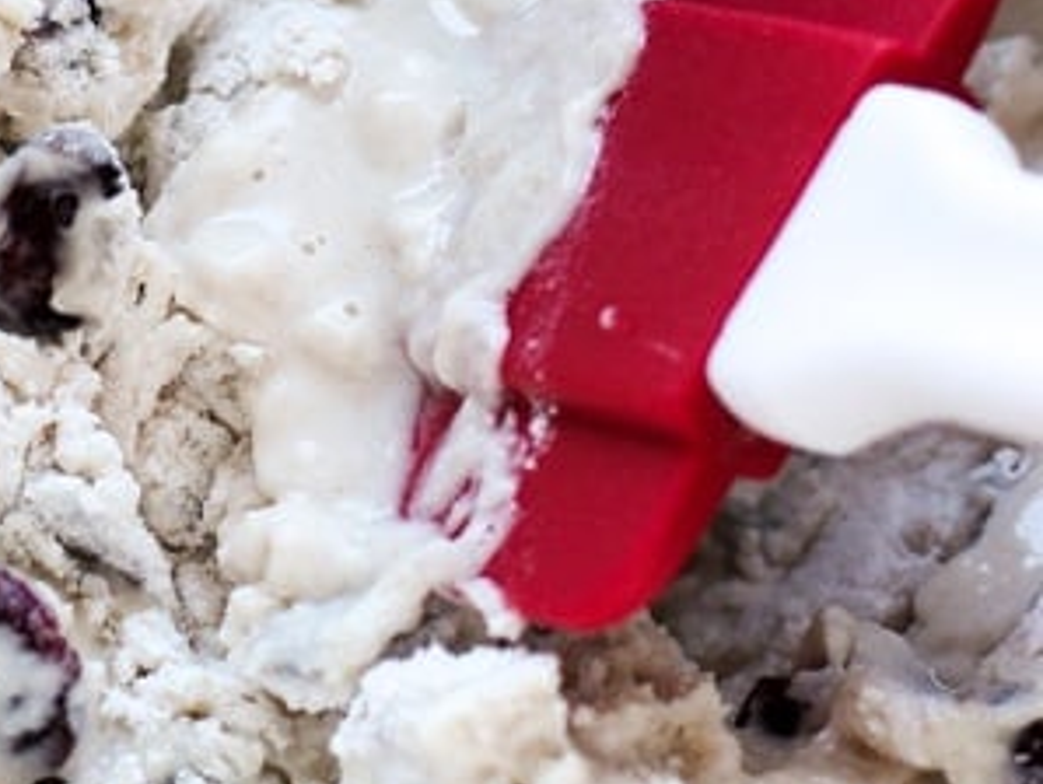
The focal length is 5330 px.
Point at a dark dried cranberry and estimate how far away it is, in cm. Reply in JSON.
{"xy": [40, 232], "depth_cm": 38.1}
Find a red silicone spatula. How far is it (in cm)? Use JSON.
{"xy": [747, 208], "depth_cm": 37.3}
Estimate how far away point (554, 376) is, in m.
0.373
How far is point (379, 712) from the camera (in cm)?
35.8
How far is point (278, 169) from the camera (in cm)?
39.5
